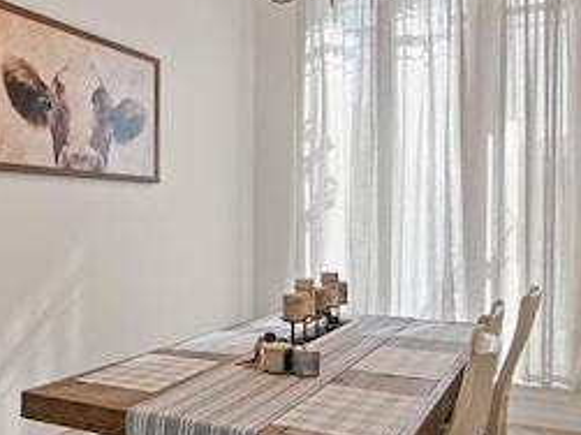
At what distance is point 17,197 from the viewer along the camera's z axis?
263 cm

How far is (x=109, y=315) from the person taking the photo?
3.18 m

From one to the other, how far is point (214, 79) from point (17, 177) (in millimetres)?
1766

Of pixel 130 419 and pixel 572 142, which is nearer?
pixel 130 419

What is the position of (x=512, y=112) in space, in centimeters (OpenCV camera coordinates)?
(126, -61, 379)

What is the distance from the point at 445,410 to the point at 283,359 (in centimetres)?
52

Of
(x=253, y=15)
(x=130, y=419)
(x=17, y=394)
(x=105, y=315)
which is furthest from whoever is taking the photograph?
(x=253, y=15)

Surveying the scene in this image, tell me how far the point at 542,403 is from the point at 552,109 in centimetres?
168

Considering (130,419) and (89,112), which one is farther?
(89,112)

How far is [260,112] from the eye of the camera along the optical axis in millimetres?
4554

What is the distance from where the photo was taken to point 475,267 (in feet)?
12.8

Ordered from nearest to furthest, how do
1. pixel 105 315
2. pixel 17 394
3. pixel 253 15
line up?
pixel 17 394, pixel 105 315, pixel 253 15

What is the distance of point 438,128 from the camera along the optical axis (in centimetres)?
396

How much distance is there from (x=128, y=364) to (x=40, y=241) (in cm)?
86

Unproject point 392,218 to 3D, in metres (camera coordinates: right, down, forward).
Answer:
(0.62, 0.00, 4.11)

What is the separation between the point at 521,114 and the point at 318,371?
7.66 feet

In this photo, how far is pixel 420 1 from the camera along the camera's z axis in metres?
4.02

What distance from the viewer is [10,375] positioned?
8.59 ft

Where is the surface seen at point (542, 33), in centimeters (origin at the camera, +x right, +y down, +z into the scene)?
(141, -104, 370)

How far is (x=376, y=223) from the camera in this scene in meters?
4.15

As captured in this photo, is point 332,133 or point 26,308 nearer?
point 26,308

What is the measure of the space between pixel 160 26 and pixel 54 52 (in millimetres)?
940

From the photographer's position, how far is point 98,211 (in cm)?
310
